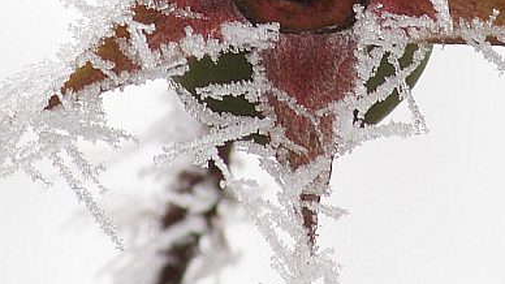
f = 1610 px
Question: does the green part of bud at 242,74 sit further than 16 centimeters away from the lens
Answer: No.

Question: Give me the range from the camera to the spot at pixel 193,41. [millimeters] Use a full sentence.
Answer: The z-distance from the camera to the spot at pixel 193,41 is 104 millimeters.

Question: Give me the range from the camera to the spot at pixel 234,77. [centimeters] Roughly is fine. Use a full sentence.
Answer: The spot at pixel 234,77 sits 11 centimeters from the camera.

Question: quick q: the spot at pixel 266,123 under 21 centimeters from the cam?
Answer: Yes.

